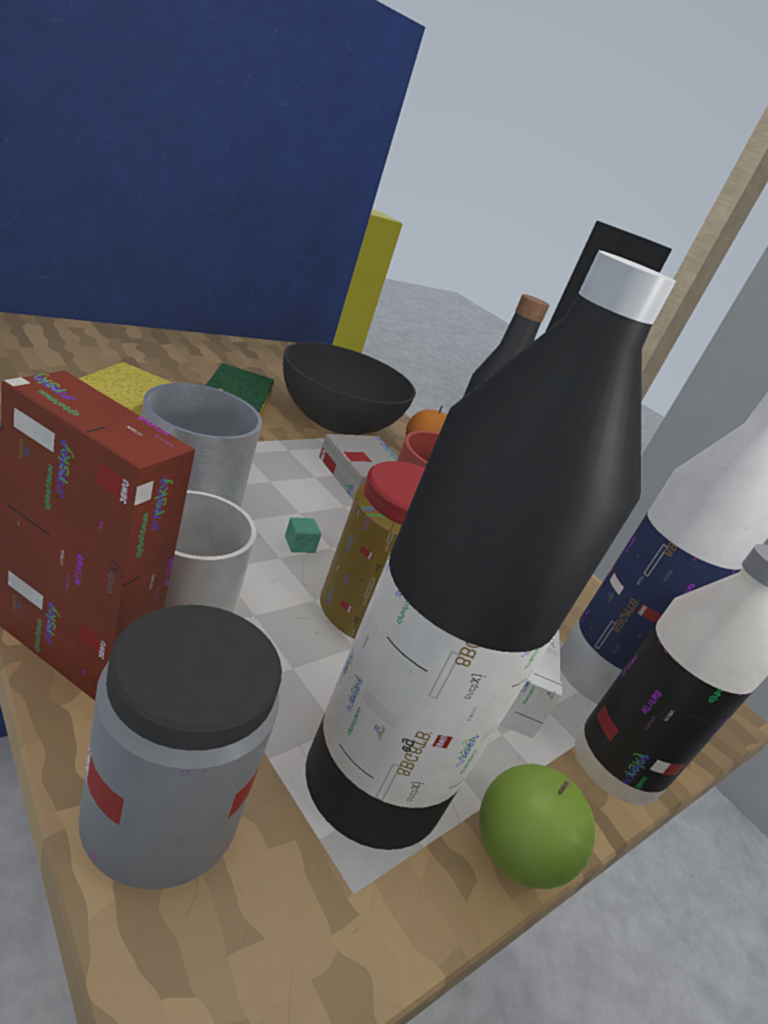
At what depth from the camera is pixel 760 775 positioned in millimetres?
1570

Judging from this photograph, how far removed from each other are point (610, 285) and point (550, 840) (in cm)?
27.2

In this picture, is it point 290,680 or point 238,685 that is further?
point 290,680

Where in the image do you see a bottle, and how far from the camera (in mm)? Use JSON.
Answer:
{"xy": [488, 562], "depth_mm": 254}

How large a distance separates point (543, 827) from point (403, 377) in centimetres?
60.3

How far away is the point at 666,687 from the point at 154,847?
11.91 inches

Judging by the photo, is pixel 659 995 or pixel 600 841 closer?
pixel 600 841

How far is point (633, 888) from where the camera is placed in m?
1.33

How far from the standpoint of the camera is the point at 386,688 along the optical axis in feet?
0.99

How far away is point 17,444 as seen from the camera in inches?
12.70

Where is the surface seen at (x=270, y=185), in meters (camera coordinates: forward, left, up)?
(0.849, 0.151, 0.434)

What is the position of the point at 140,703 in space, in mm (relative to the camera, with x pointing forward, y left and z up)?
(243, 93, -73)

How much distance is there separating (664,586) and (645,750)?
4.51 inches

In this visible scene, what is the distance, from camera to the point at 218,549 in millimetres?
453

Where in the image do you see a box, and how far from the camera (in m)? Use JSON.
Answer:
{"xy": [83, 520], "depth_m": 0.319}

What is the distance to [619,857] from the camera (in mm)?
422

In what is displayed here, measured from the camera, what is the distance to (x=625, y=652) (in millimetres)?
487

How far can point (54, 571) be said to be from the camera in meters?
0.34
